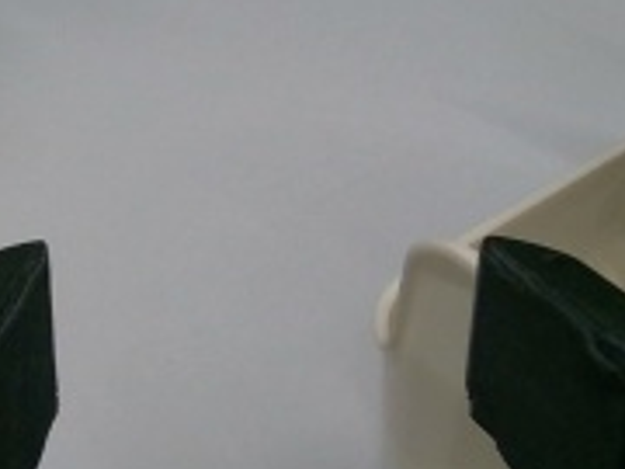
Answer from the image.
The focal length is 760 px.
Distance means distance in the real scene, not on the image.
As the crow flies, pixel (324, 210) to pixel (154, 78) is 12.3cm.
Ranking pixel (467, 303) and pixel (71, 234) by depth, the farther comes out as pixel (71, 234).
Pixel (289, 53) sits 36.7cm from the camera.
